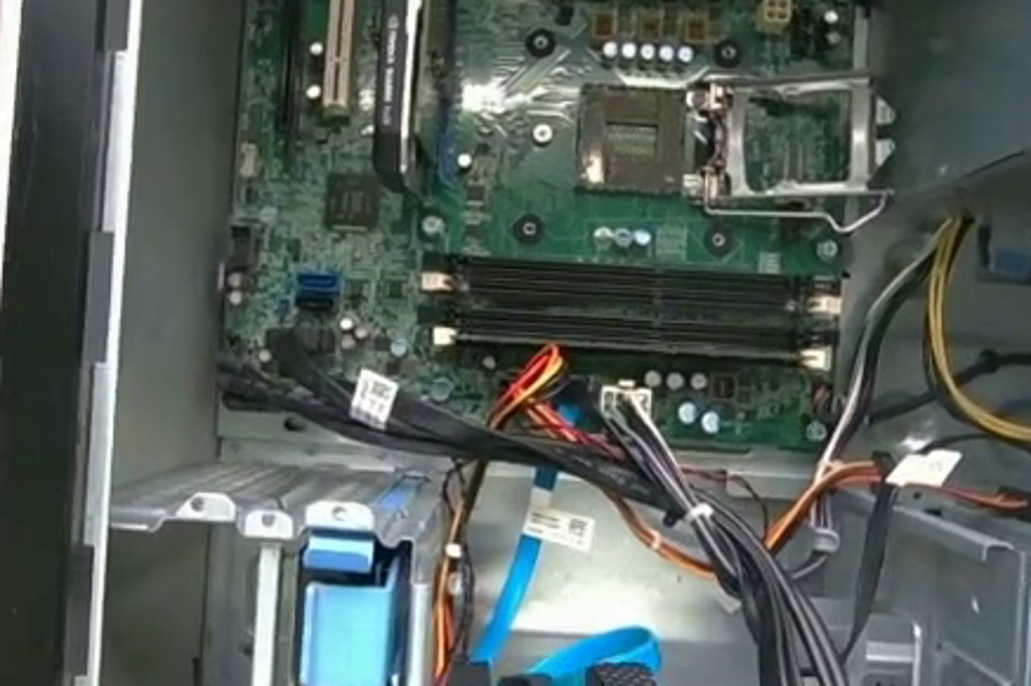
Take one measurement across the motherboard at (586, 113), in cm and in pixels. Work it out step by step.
Actual span ≈ 24.3 cm
Edges: (241, 80), (860, 140)
Span in the image = √((860 − 241)² + (140 − 80)²) = 622 px
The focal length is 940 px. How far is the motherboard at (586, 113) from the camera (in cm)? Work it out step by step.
Depth = focal length × actual span / span in the image = 940 × 24.3 / 622 = 36.7 cm
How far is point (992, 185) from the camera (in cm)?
29.8
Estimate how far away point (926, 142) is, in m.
0.317
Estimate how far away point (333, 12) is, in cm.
36.3
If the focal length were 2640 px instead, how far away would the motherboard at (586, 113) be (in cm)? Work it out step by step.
Depth = focal length × actual span / span in the image = 2640 × 24.3 / 622 = 103.1 cm
